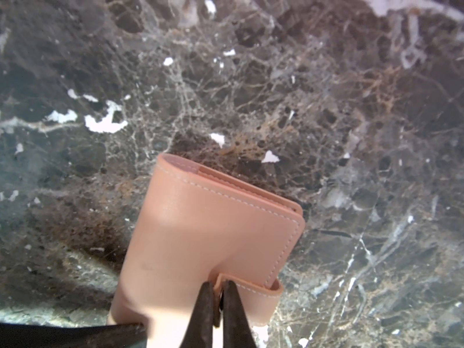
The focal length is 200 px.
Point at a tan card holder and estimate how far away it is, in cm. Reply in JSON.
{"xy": [205, 229], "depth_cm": 8.7}
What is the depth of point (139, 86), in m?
0.095
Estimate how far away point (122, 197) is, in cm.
10.5
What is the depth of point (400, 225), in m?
0.106
